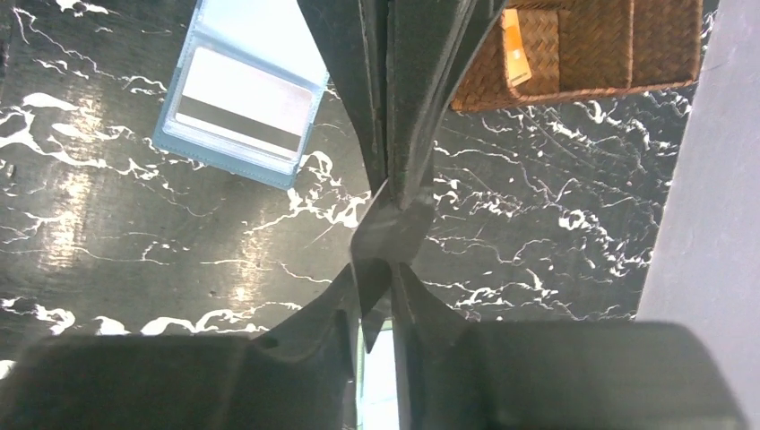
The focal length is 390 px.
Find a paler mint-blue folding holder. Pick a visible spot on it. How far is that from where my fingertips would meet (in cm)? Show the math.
Where the fingertips would meet: pixel (375, 268), depth ~ 14.9 cm
Paler mint-blue folding holder: pixel (249, 81), depth ~ 28.1 cm
Ahead = object depth - fingertip depth = 28.1 - 14.9 = 13.2 cm
Right of the fingertips ~ -9.3 cm
Down from the fingertips ~ -11.9 cm
Straight-line distance = sqrt(ahead**2 + right**2 + down**2) = sqrt(13.2**2 + (-9.3)**2 + (-11.9)**2) = 20.1 cm
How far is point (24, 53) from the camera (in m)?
0.237
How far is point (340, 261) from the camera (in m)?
0.345
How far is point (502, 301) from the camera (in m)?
0.434
